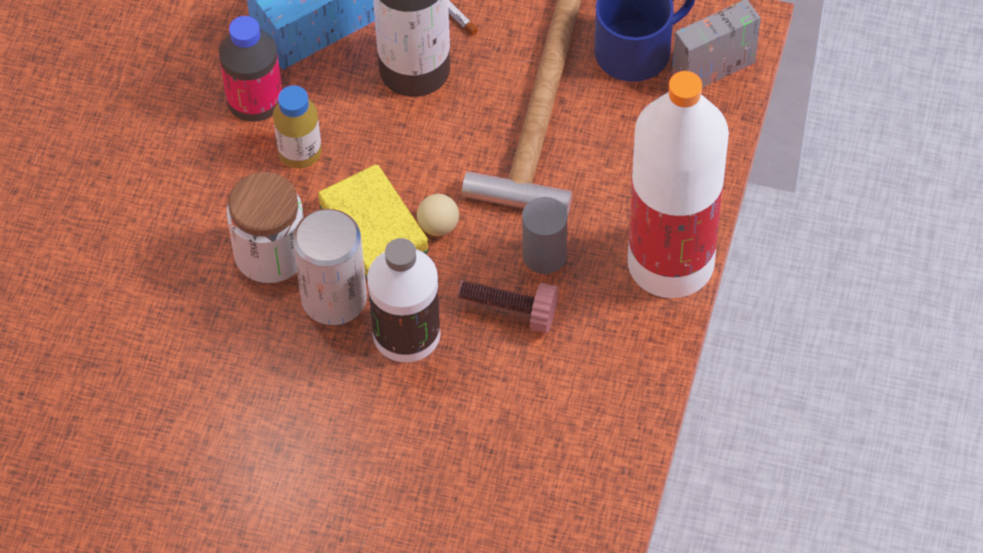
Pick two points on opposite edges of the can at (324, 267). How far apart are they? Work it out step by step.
True size ~ 6.5 cm
Opposite edges: (297, 271), (363, 262)
Size in pixels = sqrt((363 - 297)**2 + (271 - 262)**2) = 67 px
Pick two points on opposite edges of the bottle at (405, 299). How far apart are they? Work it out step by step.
True size ~ 6.6 cm
Opposite edges: (370, 302), (438, 298)
Size in pixels = sqrt((438 - 370)**2 + (302 - 298)**2) = 68 px
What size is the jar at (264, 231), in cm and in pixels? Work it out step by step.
True size ~ 11.6 cm
Opposite edges: (264, 172), (264, 282)
Size in pixels = 282 - 172 = 110 px
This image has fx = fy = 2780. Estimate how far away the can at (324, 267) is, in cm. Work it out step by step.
Distance from the camera = focal length * true size / size in pixels = 2780 * 6.5 / 67 = 269.7 cm
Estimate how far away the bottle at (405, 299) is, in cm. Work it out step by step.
Distance from the camera = focal length * true size / size in pixels = 2780 * 6.6 / 68 = 269.8 cm
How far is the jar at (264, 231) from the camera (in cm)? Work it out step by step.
Distance from the camera = focal length * true size / size in pixels = 2780 * 11.6 / 110 = 293.2 cm
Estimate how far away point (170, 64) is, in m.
2.96
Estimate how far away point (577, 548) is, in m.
2.66
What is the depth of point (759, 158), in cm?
369.3
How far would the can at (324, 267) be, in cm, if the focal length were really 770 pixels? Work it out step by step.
Distance from the camera = focal length * true size / size in pixels = 770 * 6.5 / 67 = 74.7 cm
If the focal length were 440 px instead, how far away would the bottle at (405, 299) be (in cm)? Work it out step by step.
Distance from the camera = focal length * true size / size in pixels = 440 * 6.6 / 68 = 42.7 cm
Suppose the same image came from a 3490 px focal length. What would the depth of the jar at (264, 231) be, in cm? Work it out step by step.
Distance from the camera = focal length * true size / size in pixels = 3490 * 11.6 / 110 = 368.0 cm
